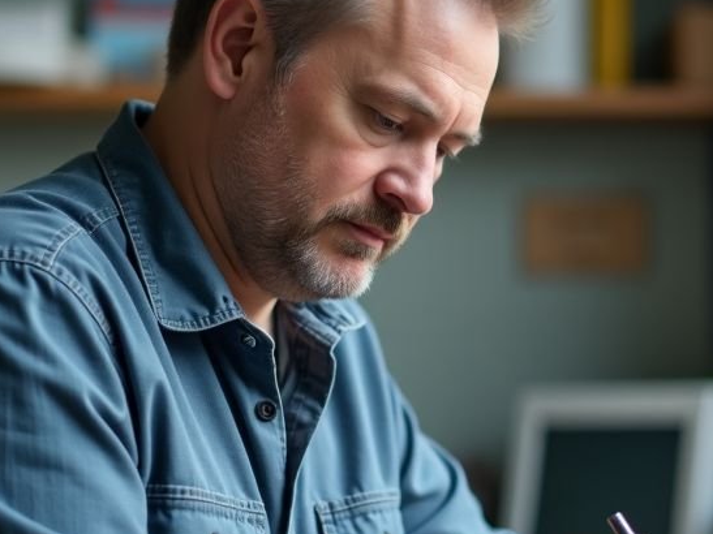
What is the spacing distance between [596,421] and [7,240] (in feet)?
5.73

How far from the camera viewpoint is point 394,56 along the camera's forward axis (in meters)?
1.40

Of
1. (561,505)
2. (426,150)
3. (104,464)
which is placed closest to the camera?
(104,464)

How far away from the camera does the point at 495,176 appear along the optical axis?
321 centimetres

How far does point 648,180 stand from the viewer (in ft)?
10.5

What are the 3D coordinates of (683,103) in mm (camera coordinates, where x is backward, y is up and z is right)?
(-3004, 292, 580)

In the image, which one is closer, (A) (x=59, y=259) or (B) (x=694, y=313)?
(A) (x=59, y=259)

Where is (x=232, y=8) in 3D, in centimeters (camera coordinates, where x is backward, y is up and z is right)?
(-146, 22, -10)

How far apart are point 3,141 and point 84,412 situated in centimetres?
217

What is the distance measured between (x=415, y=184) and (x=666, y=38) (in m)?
1.93

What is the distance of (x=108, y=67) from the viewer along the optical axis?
10.4 ft

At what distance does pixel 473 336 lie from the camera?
321 cm

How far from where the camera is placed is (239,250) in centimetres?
146

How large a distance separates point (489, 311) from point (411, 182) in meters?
1.80

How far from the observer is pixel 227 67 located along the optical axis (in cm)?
147

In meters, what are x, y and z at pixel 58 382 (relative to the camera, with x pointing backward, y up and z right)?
(-1.15, -0.08, -0.19)

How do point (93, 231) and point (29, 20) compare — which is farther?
point (29, 20)

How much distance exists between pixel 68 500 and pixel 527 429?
1.82 m

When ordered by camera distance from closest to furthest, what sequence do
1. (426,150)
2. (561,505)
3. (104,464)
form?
(104,464) → (426,150) → (561,505)

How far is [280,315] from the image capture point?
5.16 feet

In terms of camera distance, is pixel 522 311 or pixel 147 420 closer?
pixel 147 420

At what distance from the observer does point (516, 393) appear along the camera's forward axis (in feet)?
10.5

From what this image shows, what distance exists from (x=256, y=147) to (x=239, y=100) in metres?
0.05
